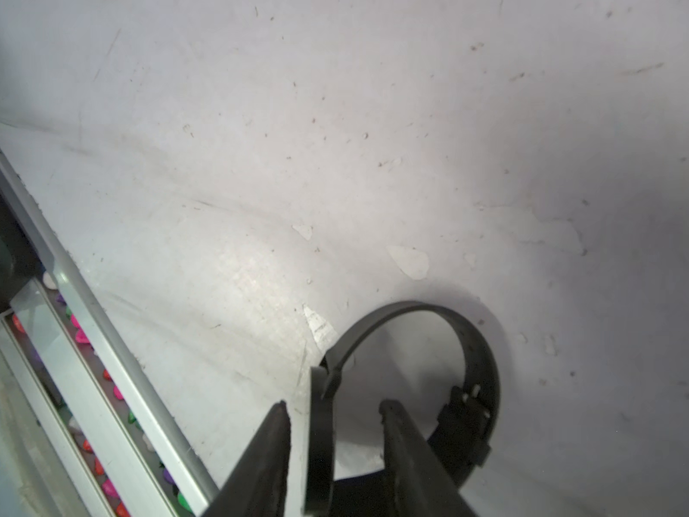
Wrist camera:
The watch seen at x=481, y=359 is at a depth of 110mm.
In this image, the depth of the surface at x=59, y=358 is roughly 147mm.
The camera is separated from the surface at x=128, y=444 by 140mm.
The real-world distance between the surface at x=218, y=487 and the watch seen at x=481, y=359 is approximately 126mm.
The Euclidean distance from the surface at x=59, y=358 to the surface at x=324, y=272 measures 149mm.
